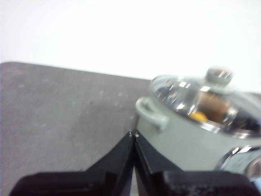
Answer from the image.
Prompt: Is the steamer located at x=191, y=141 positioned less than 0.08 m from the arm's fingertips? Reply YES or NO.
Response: NO.

